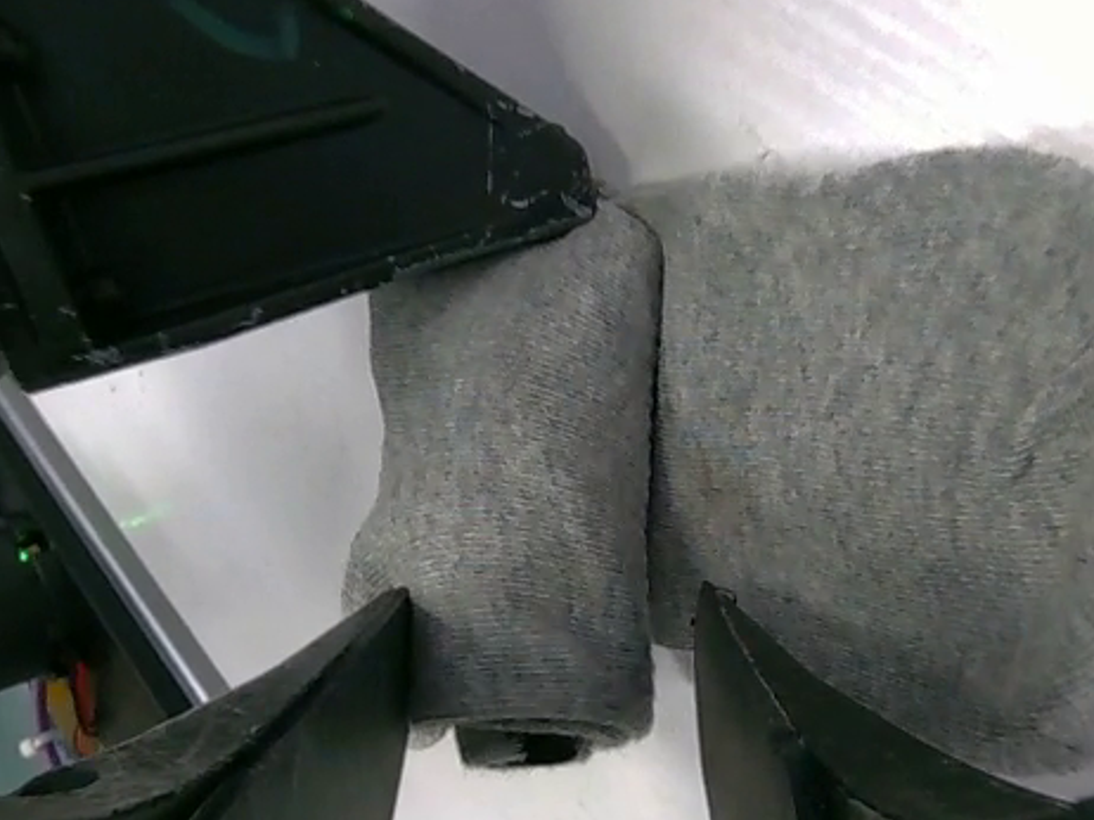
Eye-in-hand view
Operator: Report the longest visible dimension of the grey sock at <512, 361>. [mm]
Robot: ~81 mm
Operator: The grey sock at <512, 361> — how wide is it in reality (mm)?
Robot: ~43 mm
Operator: How far is the grey sock at <512, 361> from where the picture was taken (mm)?
Robot: ~144 mm
